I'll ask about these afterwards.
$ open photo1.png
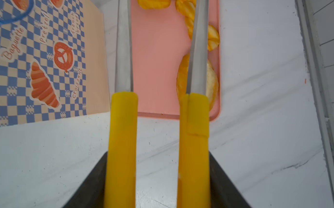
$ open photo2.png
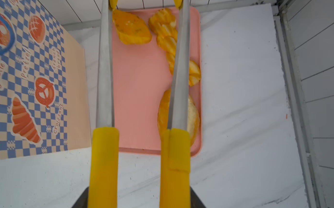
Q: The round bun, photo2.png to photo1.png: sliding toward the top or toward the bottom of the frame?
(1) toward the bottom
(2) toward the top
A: (2)
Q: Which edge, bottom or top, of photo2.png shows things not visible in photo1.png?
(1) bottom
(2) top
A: (2)
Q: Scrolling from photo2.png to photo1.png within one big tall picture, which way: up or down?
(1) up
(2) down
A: (2)
